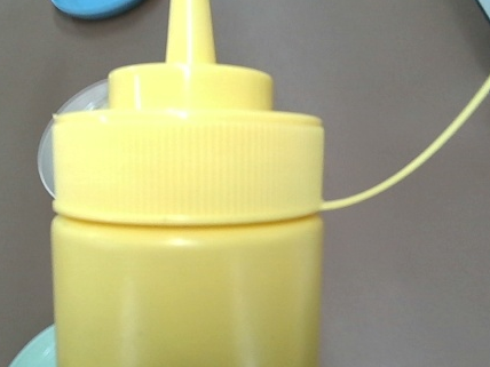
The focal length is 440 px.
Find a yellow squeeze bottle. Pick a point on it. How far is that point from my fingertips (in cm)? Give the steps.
Where the fingertips would meet: pixel (206, 366), depth ≈ 16.4 cm
Yellow squeeze bottle: pixel (188, 225), depth ≈ 7.5 cm
Ahead = object depth − fingertip depth = 7.5 − 16.4 = -8.9 cm
Right of the fingertips ≈ 0.3 cm
Down from the fingertips ≈ -5.6 cm
Distance = √(ahead² + right² + down²) = √((-8.9)² + 0.3² + (-5.6)²) = 10.5 cm
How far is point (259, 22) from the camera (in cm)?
61.5
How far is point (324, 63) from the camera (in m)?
0.56
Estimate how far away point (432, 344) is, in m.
0.38
